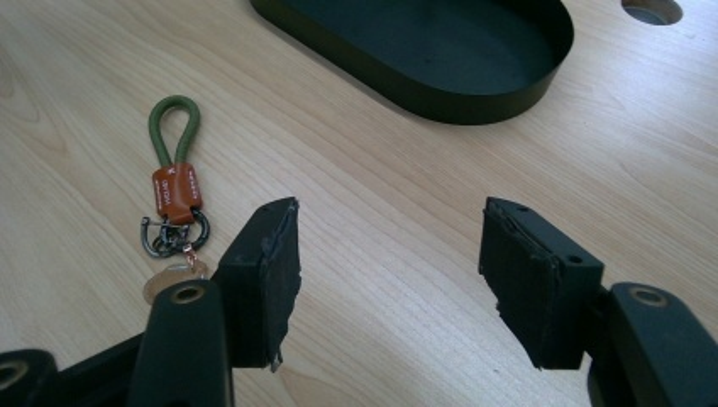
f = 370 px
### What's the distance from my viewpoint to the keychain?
0.221 metres

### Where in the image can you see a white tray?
No white tray in view, so I can't say.

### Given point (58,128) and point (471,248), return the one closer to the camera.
Point (471,248)

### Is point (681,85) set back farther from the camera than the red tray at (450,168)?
I can't tell, because I don't see any red tray.

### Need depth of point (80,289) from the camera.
0.205 metres

